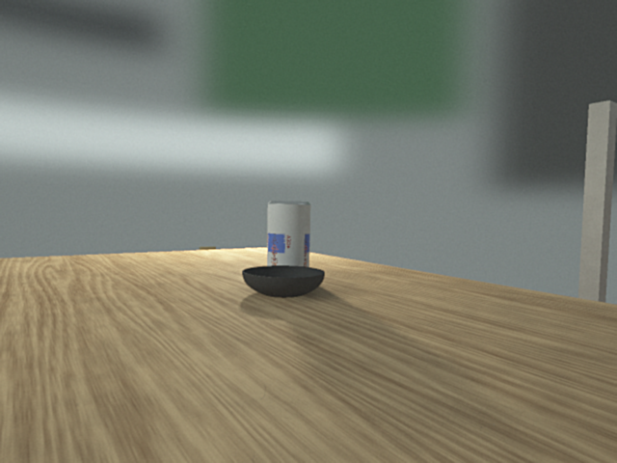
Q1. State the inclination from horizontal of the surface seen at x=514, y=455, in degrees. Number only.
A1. 0

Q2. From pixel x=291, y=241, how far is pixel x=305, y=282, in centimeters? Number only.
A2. 13

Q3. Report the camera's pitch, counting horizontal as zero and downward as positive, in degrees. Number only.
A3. 3

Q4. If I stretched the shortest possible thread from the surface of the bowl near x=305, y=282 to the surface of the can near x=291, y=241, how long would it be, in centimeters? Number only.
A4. 2

